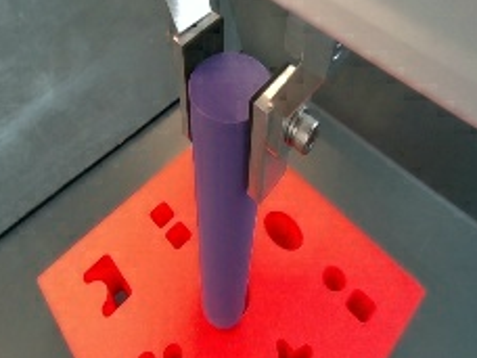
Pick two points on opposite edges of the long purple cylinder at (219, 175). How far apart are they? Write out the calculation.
Real span ≈ 14.0 cm
Opposite edges: (206, 316), (231, 53)
Span in the image = √((231 - 206)² + (316 - 53)²) = 264 px
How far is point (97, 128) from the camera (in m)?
0.403
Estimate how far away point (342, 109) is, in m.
0.402
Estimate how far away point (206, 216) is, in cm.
15.9
